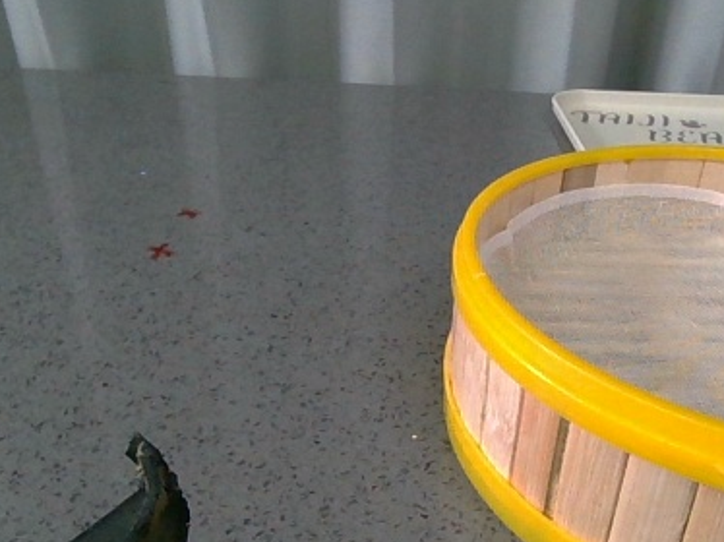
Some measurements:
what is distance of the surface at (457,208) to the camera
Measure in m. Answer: ~0.45 m
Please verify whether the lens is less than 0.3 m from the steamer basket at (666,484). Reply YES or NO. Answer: YES
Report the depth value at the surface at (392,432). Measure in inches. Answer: ~11 in
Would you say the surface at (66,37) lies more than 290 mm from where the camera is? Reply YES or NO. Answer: YES
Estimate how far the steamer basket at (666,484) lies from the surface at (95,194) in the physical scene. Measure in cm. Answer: ~38 cm
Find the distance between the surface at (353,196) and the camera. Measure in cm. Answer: ~47 cm
